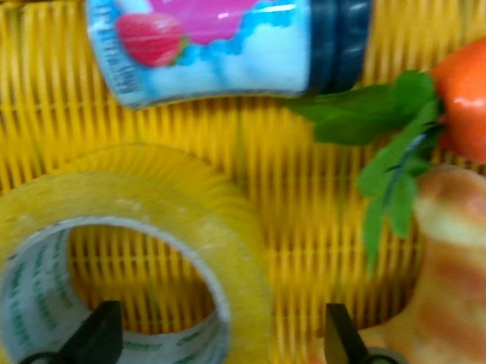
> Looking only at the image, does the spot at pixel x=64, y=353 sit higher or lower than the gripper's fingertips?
In the image, the spot at pixel x=64, y=353 appears lower than the gripper's fingertips.
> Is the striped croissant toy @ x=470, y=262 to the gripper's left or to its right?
My answer: right.
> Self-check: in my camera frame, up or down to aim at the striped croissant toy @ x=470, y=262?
Looks like up.
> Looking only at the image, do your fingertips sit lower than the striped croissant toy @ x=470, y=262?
Yes.
